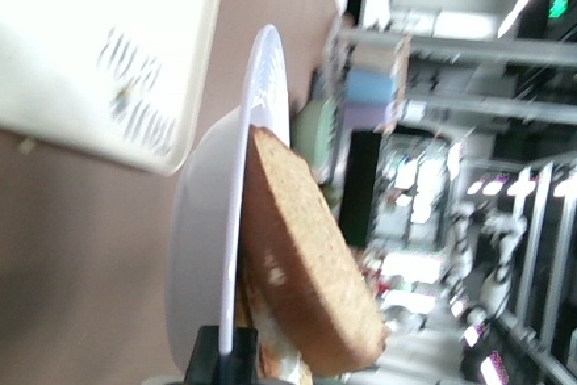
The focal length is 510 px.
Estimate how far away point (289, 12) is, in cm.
79.1
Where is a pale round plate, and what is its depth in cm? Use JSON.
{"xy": [207, 212], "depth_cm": 16.9}
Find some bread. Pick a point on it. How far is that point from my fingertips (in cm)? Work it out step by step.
Where the fingertips would meet: pixel (227, 374), depth ~ 16.4 cm
Bread: pixel (300, 262), depth ~ 16.7 cm
Ahead = object depth - fingertip depth = 16.7 - 16.4 = 0.3 cm
Right of the fingertips ~ 2.4 cm
Down from the fingertips ~ -3.6 cm
Distance = sqrt(ahead**2 + right**2 + down**2) = sqrt(0.3**2 + 2.4**2 + (-3.6)**2) = 4.3 cm
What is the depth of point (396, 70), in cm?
114.3
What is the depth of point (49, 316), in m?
0.317
